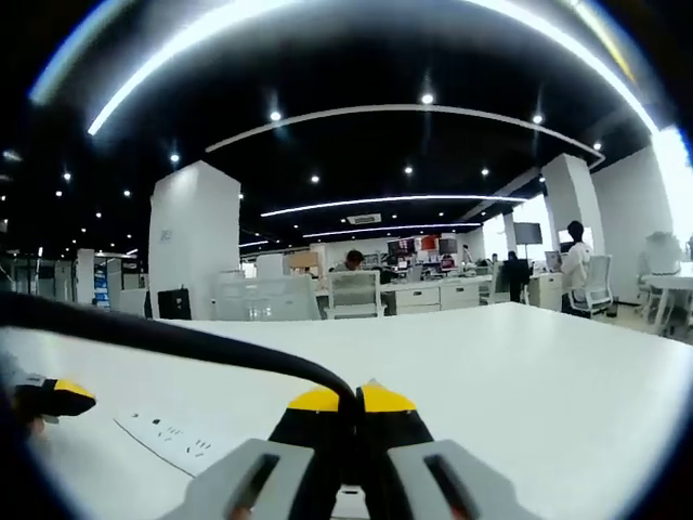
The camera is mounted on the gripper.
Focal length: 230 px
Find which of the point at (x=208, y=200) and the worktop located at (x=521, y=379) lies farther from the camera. point at (x=208, y=200)
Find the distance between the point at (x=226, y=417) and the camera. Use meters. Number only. 0.18
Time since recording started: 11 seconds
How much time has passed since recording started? 11 seconds have passed since recording started.
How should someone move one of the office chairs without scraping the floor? Lift or roll it gently
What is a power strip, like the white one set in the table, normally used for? Plugging in electrical devices
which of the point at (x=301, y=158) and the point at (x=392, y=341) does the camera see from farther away point at (x=301, y=158)
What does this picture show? A wide-angle view of an open office with a dark ceiling and bright lights, seen over a white tabletop with black and yellow gripper fingers in front.
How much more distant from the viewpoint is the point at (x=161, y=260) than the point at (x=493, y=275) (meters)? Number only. 0.44
